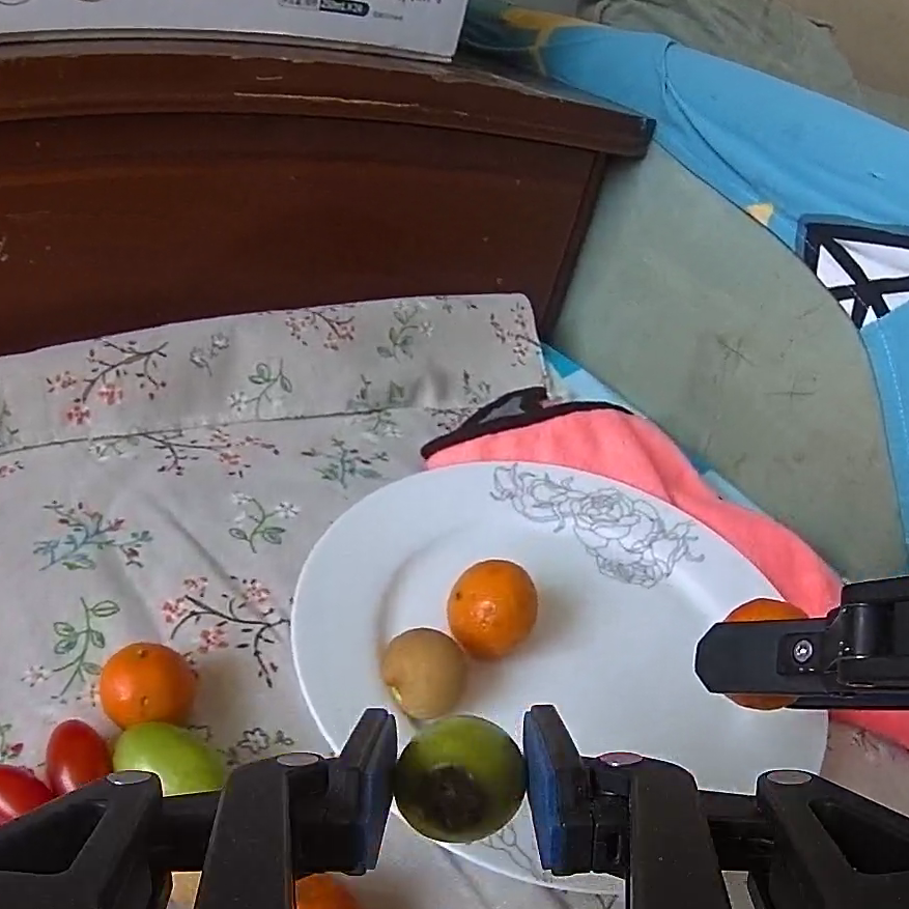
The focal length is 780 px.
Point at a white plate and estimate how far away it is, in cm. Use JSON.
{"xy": [634, 578], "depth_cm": 32.7}
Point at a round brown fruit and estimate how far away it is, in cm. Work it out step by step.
Pixel: (422, 668)
Edges: (392, 694), (460, 648)
Apparent size = √((460 - 392)² + (694 - 648)²) = 82 px
Real size ≈ 2.6 cm
Depth = focal length × real size / apparent size = 780 × 2.6 / 82 = 24.7 cm
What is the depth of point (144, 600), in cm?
26.8
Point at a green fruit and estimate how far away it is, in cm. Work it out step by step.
Pixel: (456, 785)
Edges: (419, 733), (501, 829)
Apparent size = √((501 - 419)² + (829 - 733)²) = 126 px
Real size ≈ 2.3 cm
Depth = focal length × real size / apparent size = 780 × 2.3 / 126 = 14.2 cm
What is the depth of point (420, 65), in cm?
38.5
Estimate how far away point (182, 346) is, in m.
0.357
